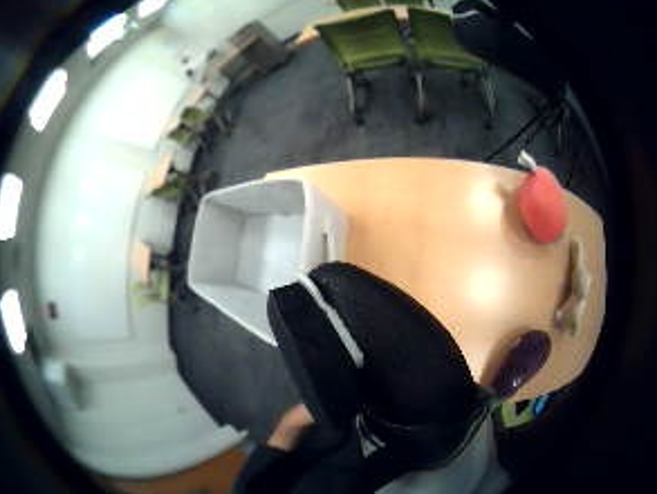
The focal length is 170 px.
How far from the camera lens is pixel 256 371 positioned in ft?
4.168

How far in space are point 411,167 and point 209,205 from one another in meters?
0.481

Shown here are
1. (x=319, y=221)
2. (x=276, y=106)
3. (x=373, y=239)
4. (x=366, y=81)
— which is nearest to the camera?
(x=319, y=221)

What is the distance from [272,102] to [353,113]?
1.159 m

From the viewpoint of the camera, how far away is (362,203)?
360 millimetres

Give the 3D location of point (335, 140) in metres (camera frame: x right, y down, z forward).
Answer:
(0.087, -0.800, 1.195)

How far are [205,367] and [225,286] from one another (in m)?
2.122

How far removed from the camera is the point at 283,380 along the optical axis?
1.175m

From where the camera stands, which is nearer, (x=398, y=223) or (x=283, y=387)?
(x=398, y=223)

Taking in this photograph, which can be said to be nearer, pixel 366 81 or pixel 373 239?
pixel 373 239

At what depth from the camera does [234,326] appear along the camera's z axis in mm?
1397

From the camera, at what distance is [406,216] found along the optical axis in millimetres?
331

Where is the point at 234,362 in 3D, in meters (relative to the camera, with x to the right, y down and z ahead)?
(-0.842, 1.184, 1.365)

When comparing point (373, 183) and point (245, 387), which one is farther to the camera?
point (245, 387)

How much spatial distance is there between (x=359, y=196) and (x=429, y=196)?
0.459ft

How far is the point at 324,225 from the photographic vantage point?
26.1 cm

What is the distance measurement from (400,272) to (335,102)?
5.127 ft

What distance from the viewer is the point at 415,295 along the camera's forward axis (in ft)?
1.026

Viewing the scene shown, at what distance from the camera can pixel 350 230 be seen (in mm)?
364

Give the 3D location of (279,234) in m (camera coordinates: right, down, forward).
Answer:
(-0.122, -0.031, 0.425)

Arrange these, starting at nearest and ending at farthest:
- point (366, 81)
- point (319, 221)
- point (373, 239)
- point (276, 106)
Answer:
point (319, 221) → point (373, 239) → point (366, 81) → point (276, 106)

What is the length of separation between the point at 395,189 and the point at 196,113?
2798 mm

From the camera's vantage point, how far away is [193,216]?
1.762m
